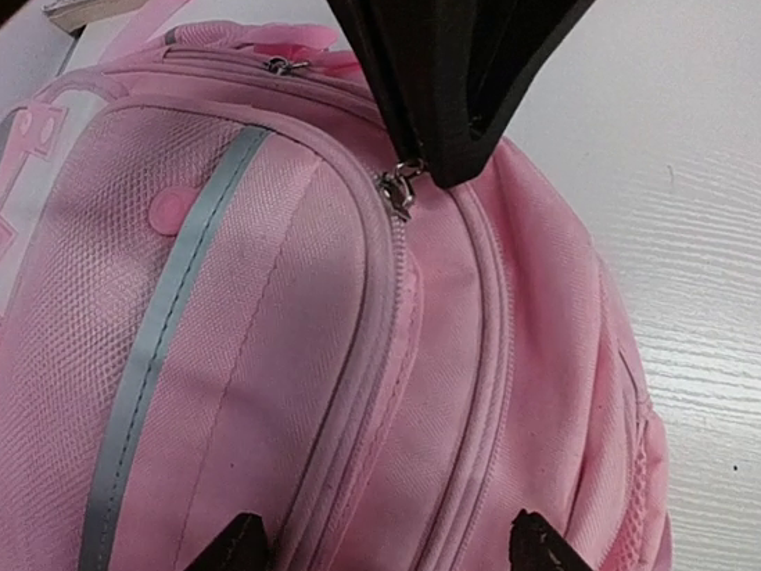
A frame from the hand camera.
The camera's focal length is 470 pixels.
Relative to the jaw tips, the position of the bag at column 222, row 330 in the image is higher.
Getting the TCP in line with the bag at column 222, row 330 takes 44 mm to the left and 30 mm up.
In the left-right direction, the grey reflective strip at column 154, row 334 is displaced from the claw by 65 mm to the left.
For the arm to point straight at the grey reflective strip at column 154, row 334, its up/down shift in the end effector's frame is 28 mm up.
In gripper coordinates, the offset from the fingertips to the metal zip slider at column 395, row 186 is 0 mm to the left, 62 mm up and 54 mm forward.
